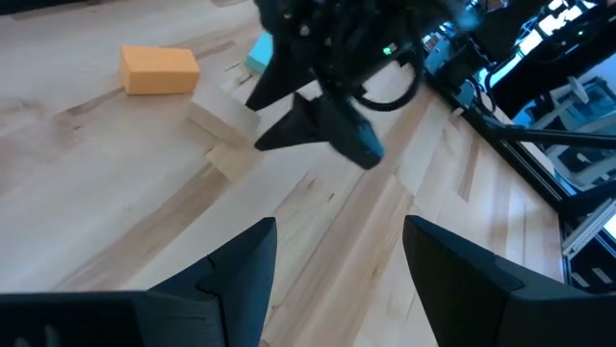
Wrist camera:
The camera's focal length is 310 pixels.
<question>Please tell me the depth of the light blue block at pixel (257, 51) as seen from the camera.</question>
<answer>37.1 cm</answer>
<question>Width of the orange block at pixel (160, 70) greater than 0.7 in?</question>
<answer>Yes</answer>
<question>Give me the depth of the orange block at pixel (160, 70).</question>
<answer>27.0 cm</answer>
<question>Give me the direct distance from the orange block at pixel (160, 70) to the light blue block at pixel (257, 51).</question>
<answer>13.4 cm</answer>
